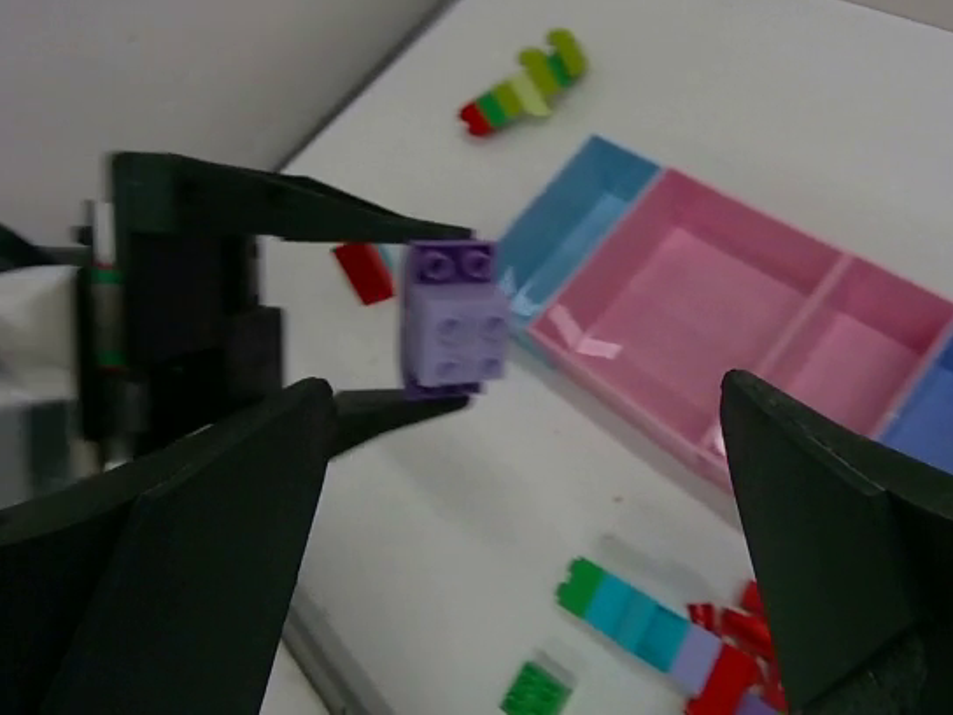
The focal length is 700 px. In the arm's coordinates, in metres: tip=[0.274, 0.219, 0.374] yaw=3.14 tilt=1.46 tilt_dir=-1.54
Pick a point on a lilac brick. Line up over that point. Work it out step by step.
Lilac brick: pixel (696, 658)
Where the gripper would land: (698, 622)
Gap right in the picture: about 0.000 m
Gap up in the picture: about -0.024 m
Picture right, in the arm's axes = (cos(yaw), sin(yaw)) = (cos(3.14), sin(3.14)) = (-1.000, 0.002)
Picture up, in the arm's axes = (-sin(yaw), cos(yaw)) = (-0.002, -1.000)
Move = gap right * picture right + gap up * picture up = 0.000 * (-1.000, 0.002) + (-0.024) * (-0.002, -1.000) = (0.000, 0.024) m
New position = tip + move = (0.274, 0.219) + (0.000, 0.024) = (0.274, 0.243) m
Distance to move = sqrt(0.000^2 + 0.024^2) = 0.024 m
Lined up before moving (within 0.02 m)? 0.024 >= 0.02, so no
